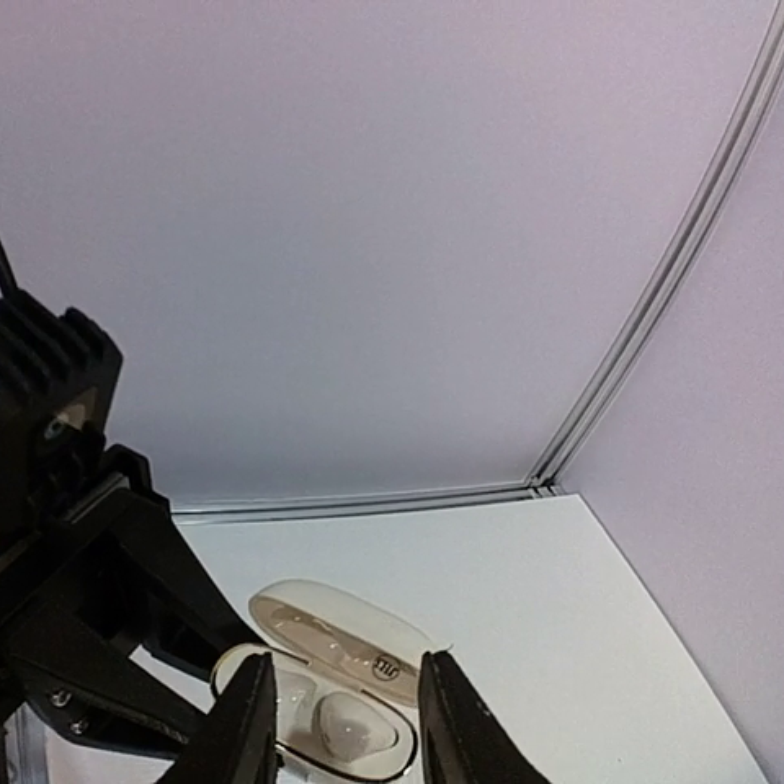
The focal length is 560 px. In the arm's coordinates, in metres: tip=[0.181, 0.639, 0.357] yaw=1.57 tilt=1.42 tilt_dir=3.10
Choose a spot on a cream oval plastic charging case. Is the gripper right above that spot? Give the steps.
Cream oval plastic charging case: at (355, 649)
Going straight down, the gripper lands at: (310, 730)
Gap right in the image ≈ 0.008 m
Gap up in the image ≈ 0.020 m
Image right, in the arm's axes = (cos(yaw), sin(yaw)) = (cos(1.57), sin(1.57)) = (0.001, 1.000)
Image up, in the arm's axes = (-sin(yaw), cos(yaw)) = (-1.000, 0.001)
Move = gap right × image right + gap up × image up = 0.008 × (0.001, 1.000) + 0.020 × (-1.000, 0.001) = (-0.020, 0.008) m
New position = tip + move = (0.181, 0.639) + (-0.020, 0.008) = (0.161, 0.647) m
Distance to move = √((-0.020)² + 0.008²) = 0.022 m
Lined up (within 0.02 m)? 0.022 ≥ 0.02, so no
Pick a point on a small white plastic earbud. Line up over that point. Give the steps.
Small white plastic earbud: at (355, 730)
Going straight down, the gripper lands at: (310, 730)
Gap right in the image ≈ 0.009 m
Gap up in the image ≈ 0.000 m
Image right, in the arm's axes = (cos(yaw), sin(yaw)) = (cos(1.57), sin(1.57)) = (0.001, 1.000)
Image up, in the arm's axes = (-sin(yaw), cos(yaw)) = (-1.000, 0.001)
Move = gap right × image right + gap up × image up = 0.009 × (0.001, 1.000) + 0.000 × (-1.000, 0.001) = (0.000, 0.009) m
New position = tip + move = (0.181, 0.639) + (0.000, 0.009) = (0.181, 0.648) m
Distance to move = √(0.000² + 0.009²) = 0.009 m
Already lined up (within 0.02 m)? 0.009 < 0.02, so yes
